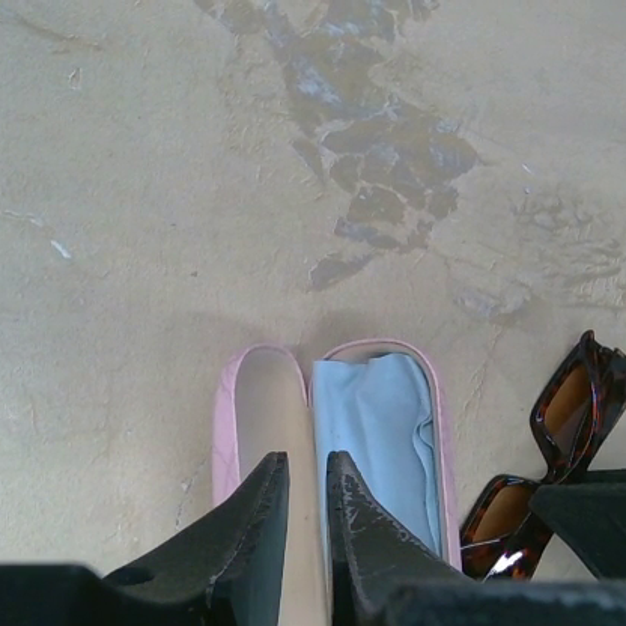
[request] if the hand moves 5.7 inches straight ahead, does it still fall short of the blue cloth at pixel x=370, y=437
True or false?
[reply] False
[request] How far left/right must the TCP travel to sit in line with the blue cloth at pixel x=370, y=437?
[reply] Right: 22 millimeters
